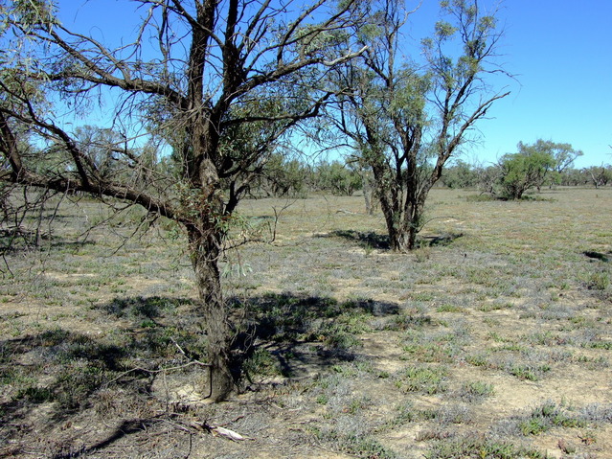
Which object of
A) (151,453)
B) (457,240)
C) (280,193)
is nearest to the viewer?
(151,453)

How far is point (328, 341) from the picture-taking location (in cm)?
859

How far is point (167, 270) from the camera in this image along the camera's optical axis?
14.9m

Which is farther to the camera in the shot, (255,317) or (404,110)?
(404,110)

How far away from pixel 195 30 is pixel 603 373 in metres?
7.26

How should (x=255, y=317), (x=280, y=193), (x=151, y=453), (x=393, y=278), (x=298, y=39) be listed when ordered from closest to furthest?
(x=151, y=453)
(x=298, y=39)
(x=280, y=193)
(x=255, y=317)
(x=393, y=278)

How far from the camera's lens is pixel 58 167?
16.7ft

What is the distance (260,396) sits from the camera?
6.43 m

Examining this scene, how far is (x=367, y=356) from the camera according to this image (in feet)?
25.7

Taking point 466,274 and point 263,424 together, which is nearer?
point 263,424

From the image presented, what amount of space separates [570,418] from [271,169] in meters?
4.70

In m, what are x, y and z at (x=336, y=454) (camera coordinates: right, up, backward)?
(0.31, -2.28, -4.99)

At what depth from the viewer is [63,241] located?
19391 millimetres

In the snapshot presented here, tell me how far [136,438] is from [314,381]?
2498 mm

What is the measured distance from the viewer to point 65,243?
19.1m

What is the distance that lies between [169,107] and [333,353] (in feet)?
15.1

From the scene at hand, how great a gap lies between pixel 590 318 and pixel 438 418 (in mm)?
5952

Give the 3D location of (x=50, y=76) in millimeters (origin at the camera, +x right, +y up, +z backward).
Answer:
(-2874, 1722, -5539)

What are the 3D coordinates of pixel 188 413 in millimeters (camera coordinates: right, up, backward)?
(-1396, -2179, -5840)

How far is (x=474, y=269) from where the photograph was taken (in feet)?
49.4

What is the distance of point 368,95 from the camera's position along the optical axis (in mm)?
6367

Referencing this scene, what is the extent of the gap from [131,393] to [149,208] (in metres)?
2.55

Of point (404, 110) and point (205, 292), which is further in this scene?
point (404, 110)
